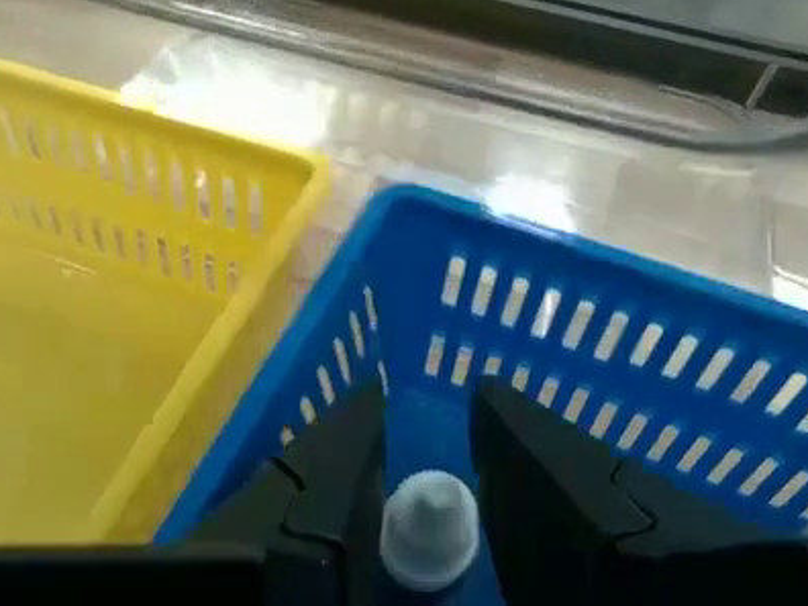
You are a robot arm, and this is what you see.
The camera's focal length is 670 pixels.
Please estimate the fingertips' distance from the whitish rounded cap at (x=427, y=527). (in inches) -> 0.8 inches
